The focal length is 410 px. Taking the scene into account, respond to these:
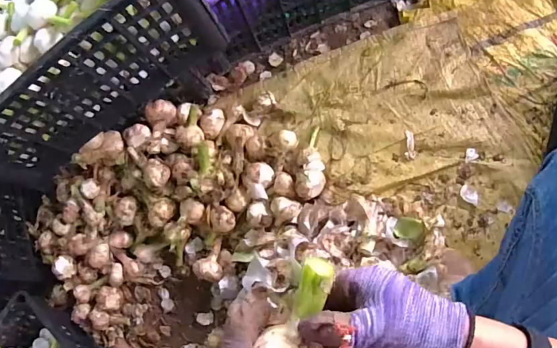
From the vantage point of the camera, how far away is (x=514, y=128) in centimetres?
72.0

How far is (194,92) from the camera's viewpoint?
0.837 m

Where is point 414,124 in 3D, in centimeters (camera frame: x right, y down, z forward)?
(25.8, -9.7, 75.7)

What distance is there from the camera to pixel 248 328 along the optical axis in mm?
284

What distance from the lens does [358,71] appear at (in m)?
0.817

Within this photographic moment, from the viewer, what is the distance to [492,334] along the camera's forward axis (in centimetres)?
25.0

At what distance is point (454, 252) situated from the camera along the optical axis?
663 millimetres

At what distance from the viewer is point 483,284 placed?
497mm

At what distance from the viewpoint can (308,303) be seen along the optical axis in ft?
0.950

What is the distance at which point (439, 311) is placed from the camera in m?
0.262
